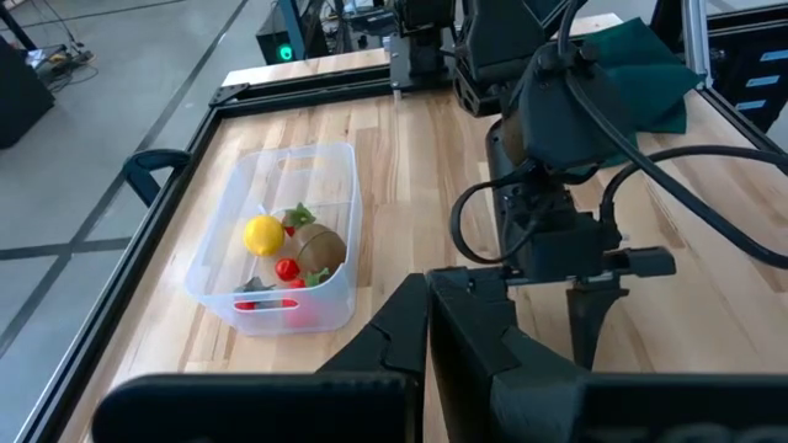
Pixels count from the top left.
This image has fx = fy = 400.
Tell me the width of the lemon in the real world. (in mm)

41

What's the distance to the brown fruit from the camera position? (in mm)

400

